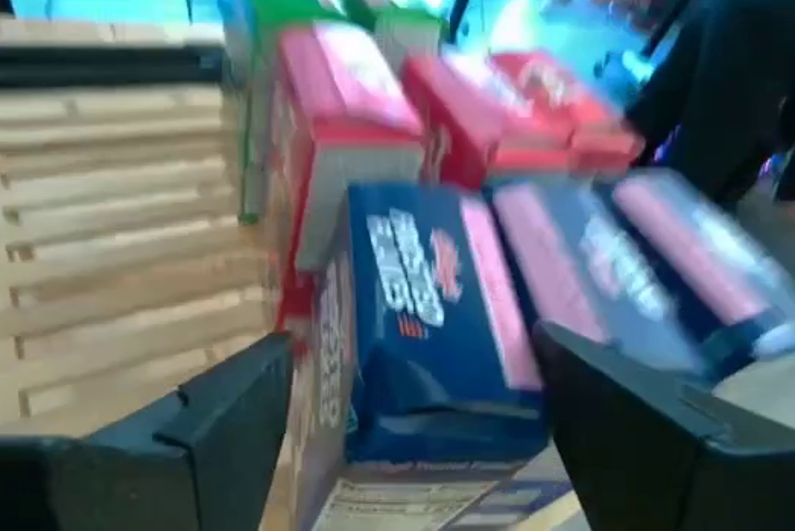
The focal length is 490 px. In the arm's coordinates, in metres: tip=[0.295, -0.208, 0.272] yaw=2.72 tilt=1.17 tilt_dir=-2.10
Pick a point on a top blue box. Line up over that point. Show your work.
Top blue box: at (427, 312)
Where the gripper would land: (415, 341)
Gap right in the picture ~ 0.001 m
Gap up in the picture ~ 0.003 m
Picture right, in the arm's axes = (cos(yaw), sin(yaw)) = (cos(2.72), sin(2.72)) = (-0.912, 0.409)
Picture up, in the arm's axes = (-sin(yaw), cos(yaw)) = (-0.409, -0.912)
Move = gap right * picture right + gap up * picture up = 0.001 * (-0.912, 0.409) + 0.003 * (-0.409, -0.912) = (-0.002, -0.002) m
Goal = tip + move = (0.295, -0.208) + (-0.002, -0.002) = (0.293, -0.210) m
Length of the move = sqrt((-0.002)**2 + (-0.002)**2) = 0.003 m
Lined up to begin with (within 0.02 m)? 0.003 < 0.02, so yes
